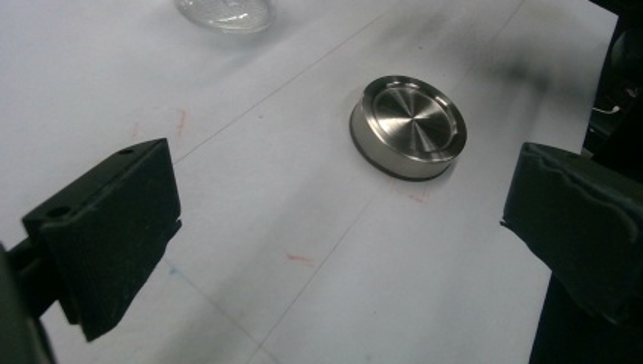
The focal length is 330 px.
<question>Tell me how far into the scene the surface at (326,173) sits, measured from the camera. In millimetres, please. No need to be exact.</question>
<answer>192</answer>
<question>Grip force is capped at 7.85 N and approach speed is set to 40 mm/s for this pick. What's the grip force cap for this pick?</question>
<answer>The grip force cap is 7.85 N.</answer>
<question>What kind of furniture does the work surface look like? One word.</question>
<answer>Table</answer>
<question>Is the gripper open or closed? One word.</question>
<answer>Open</answer>
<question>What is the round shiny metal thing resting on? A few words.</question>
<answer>A white surface with thin lines</answer>
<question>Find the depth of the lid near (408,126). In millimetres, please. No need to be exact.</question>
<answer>204</answer>
